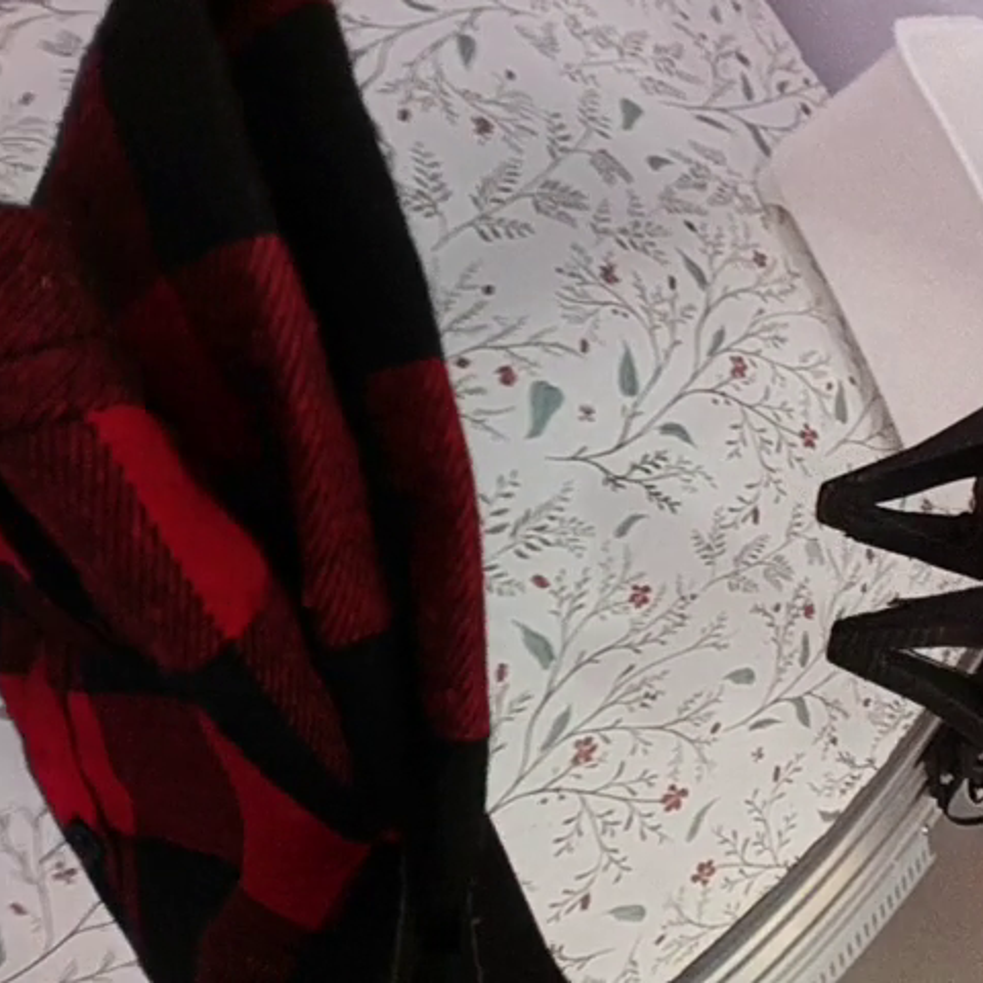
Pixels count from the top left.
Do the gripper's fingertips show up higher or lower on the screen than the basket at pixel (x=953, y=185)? The gripper's fingertips are lower in the photo.
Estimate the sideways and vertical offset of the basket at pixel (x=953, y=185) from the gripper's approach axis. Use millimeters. It's 291mm right and 112mm up in the gripper's frame.
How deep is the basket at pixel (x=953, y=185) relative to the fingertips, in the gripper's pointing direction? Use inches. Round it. 11in.
